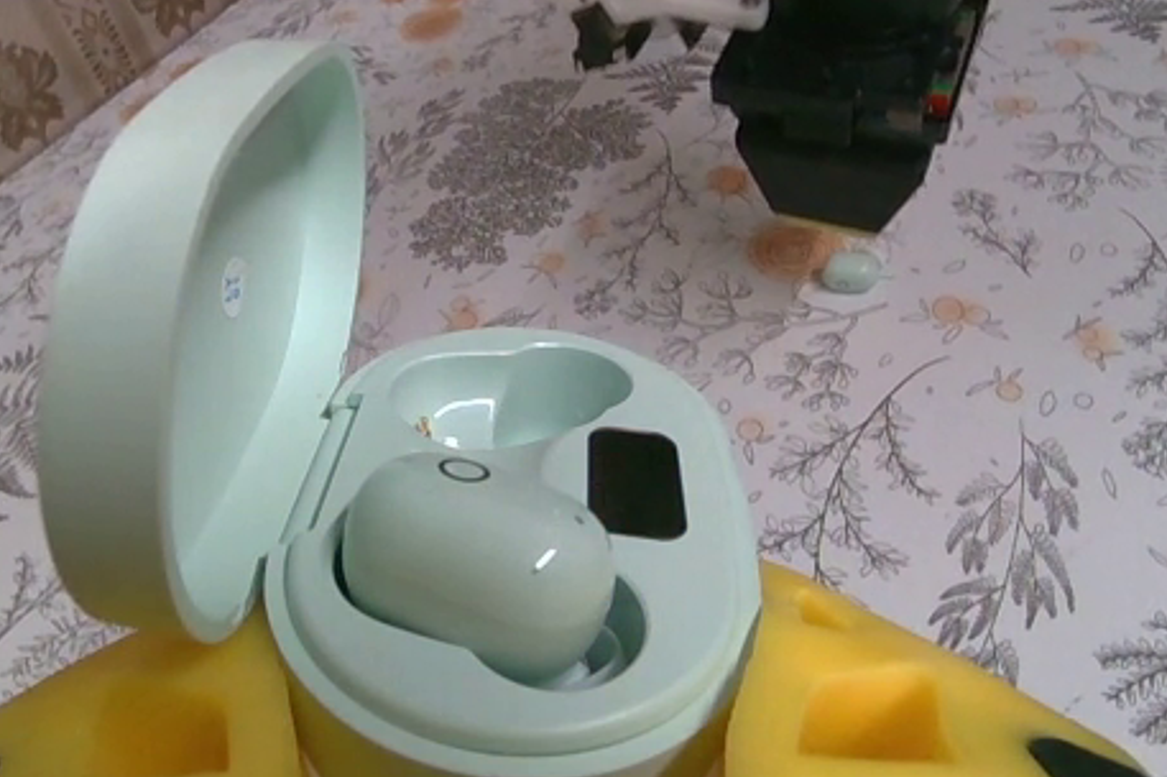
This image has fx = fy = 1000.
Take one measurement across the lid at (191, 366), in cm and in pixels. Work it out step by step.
True size ~ 4.4 cm
Edge pixels: (142, 626), (253, 41)
Size in the image = sqrt((253 - 142)**2 + (626 - 41)**2) = 595 px
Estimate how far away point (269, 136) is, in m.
0.091
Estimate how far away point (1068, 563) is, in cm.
29.5
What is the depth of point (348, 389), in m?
0.101
